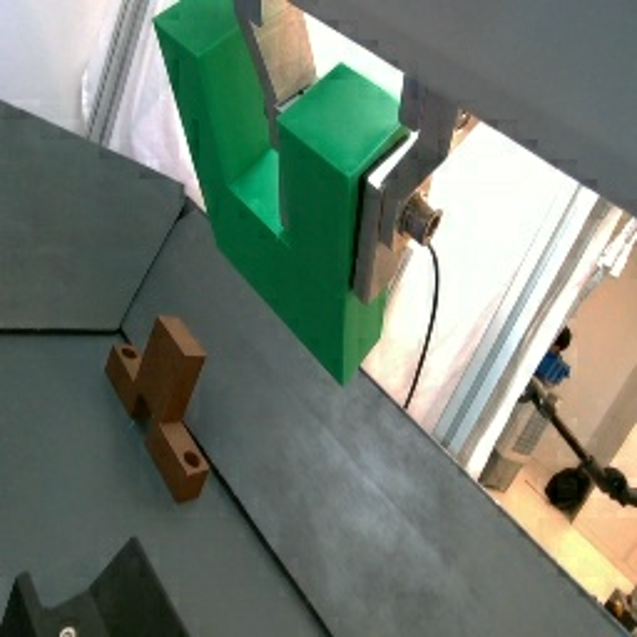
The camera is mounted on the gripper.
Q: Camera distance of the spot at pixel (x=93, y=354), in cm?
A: about 49.9 cm
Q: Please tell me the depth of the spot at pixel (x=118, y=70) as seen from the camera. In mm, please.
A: about 778 mm
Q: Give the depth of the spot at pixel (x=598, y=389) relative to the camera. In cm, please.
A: about 318.0 cm
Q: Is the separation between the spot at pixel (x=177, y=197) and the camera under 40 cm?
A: no
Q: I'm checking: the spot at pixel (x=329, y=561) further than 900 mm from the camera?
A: no
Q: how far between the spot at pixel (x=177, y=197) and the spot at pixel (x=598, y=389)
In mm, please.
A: about 3658 mm
